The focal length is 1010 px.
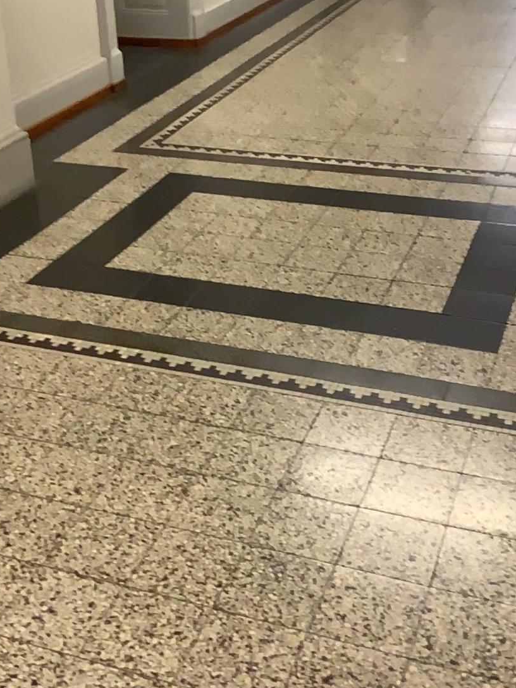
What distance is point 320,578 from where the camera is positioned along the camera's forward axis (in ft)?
7.14

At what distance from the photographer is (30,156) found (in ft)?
15.1

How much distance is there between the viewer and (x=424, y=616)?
2.07m

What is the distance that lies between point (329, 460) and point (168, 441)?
0.42m

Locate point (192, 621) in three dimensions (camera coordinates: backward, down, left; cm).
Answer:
(-207, 55, 13)

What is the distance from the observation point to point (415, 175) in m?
4.29

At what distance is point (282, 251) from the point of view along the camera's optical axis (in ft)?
12.0

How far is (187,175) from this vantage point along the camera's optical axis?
4.37 m

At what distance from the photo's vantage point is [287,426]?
2.68m

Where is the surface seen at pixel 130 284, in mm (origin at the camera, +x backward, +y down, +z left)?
(-3449, -204, 437)

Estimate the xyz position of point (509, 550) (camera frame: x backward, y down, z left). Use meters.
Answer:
(-2.24, 0.44, -0.55)

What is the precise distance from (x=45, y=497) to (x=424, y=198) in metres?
2.23

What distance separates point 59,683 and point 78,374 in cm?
114

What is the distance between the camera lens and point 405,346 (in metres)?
3.04

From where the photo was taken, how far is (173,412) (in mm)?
2744
